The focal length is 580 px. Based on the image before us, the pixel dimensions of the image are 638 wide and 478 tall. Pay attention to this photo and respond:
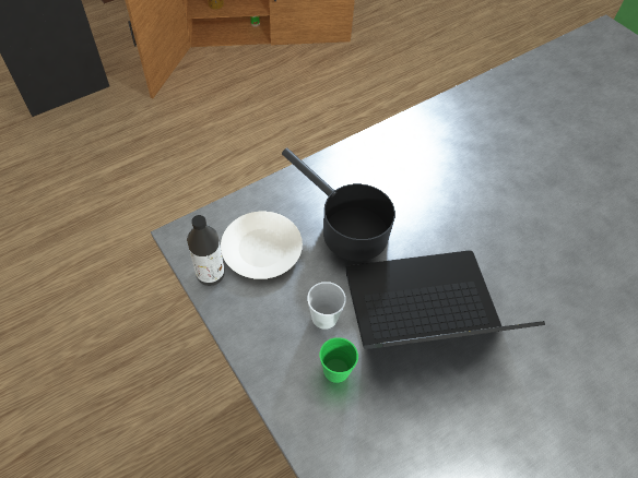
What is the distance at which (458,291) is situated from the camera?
1.37 metres

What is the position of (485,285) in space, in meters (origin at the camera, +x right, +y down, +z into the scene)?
(0.389, 0.109, 1.388)

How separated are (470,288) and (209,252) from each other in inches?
24.05

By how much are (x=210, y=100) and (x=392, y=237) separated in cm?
166.8

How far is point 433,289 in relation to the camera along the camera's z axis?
4.508ft

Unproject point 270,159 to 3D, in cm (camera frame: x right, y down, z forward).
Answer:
(-22.0, -35.7, 261.5)

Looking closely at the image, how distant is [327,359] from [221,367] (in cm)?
89.5

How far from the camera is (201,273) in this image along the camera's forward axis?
1.32m

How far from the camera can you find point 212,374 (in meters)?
2.03

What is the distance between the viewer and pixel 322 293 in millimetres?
1307

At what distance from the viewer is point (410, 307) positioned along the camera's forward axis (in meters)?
1.34

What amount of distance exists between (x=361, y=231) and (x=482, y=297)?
32.7 centimetres

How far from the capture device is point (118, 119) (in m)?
2.73

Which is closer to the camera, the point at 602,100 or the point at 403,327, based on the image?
the point at 403,327

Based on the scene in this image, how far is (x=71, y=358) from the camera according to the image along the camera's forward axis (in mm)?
2043

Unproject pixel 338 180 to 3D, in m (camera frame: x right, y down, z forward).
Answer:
(0.051, -0.157, 1.568)

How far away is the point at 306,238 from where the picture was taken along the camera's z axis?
1.46m

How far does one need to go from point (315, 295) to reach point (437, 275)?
308 millimetres

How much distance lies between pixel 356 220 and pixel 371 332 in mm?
314
